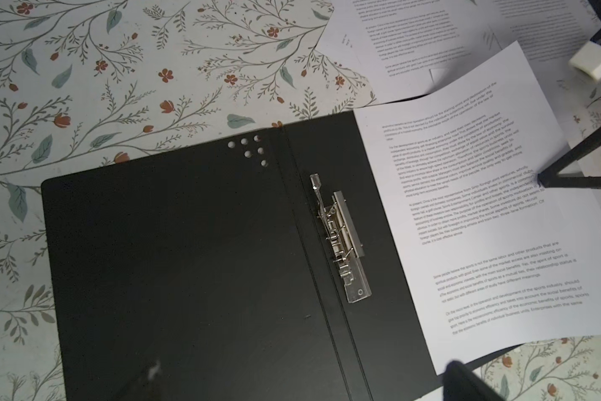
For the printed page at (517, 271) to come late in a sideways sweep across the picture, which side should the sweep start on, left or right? left
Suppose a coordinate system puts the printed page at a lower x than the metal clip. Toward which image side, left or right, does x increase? left
